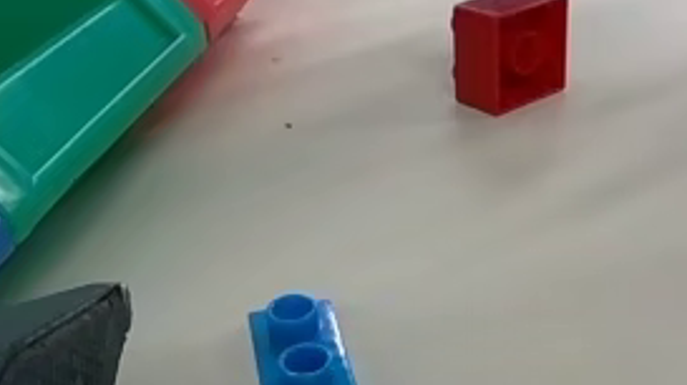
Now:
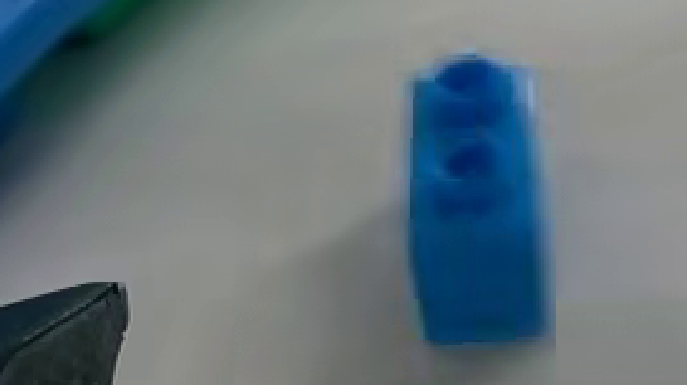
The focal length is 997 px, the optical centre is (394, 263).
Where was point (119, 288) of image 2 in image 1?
on the gripper
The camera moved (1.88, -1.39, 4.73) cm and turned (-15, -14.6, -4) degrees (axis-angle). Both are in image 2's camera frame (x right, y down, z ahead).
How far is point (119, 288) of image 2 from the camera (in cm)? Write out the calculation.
Same point in image 1: it moves with the camera, so can't triangulate
Estimated depth ≈ 10.1 cm
